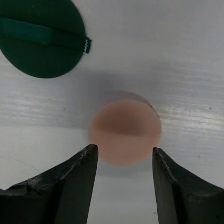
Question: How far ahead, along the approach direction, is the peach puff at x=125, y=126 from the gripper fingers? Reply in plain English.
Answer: I'd say 2.3 centimetres.

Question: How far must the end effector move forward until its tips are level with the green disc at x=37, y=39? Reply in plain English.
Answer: Around 3.4 centimetres forward.

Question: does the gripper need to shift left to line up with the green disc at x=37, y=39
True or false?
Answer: True.

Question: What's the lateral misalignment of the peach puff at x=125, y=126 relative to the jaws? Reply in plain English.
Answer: I'd say 0.1 centimetres right.

